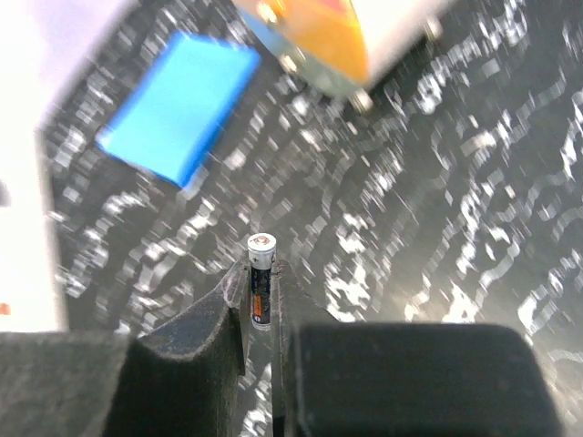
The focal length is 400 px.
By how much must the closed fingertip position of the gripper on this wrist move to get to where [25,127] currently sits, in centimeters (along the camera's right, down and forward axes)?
(-10.3, -5.8, 1.7)

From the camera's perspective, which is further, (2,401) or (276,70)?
(276,70)

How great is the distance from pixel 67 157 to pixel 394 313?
1.792ft

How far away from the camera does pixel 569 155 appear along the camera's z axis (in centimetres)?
40.6

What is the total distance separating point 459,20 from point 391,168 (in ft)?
0.702

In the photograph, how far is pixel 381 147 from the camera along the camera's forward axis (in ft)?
1.540

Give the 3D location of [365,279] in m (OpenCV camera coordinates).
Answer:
(0.079, 0.065, 0.425)

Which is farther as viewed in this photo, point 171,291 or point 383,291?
point 171,291

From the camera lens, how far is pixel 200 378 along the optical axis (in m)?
0.061

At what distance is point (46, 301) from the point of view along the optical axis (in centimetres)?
18.1

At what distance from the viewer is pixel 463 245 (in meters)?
0.408

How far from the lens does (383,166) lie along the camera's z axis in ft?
1.513

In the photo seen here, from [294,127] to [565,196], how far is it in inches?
12.10

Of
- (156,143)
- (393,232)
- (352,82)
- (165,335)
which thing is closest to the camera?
(165,335)

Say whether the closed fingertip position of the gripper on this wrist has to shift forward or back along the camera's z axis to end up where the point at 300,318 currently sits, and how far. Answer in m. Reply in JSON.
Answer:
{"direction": "back", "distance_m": 0.061}

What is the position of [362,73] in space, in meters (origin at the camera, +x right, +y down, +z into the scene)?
(0.067, -0.138, 0.376)

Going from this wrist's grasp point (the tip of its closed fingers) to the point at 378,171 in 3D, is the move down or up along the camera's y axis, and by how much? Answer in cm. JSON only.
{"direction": "up", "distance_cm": 7.3}

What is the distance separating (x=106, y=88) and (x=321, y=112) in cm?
37.9

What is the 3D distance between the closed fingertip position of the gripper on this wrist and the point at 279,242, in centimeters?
31.9

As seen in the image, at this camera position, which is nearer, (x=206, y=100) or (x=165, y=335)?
(x=165, y=335)

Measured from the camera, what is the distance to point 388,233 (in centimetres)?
43.4

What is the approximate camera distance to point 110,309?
0.506 m

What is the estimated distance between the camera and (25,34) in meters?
0.604

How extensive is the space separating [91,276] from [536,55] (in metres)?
0.617

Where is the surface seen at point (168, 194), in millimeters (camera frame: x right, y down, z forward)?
(-170, -33, 539)

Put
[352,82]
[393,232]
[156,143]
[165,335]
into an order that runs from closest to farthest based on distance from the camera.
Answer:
1. [165,335]
2. [352,82]
3. [393,232]
4. [156,143]
